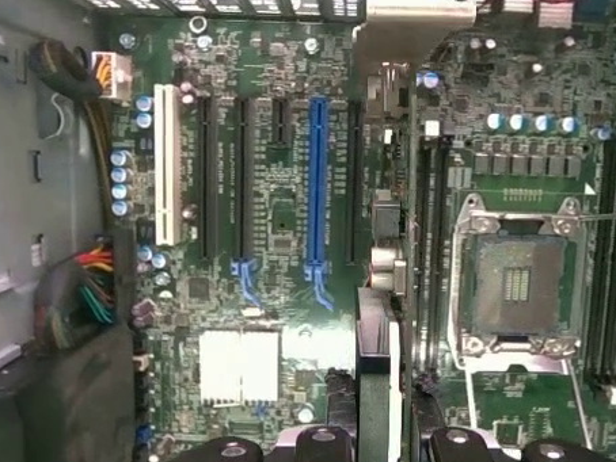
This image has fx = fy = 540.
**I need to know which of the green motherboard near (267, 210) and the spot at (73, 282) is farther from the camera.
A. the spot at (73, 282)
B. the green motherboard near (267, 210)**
B

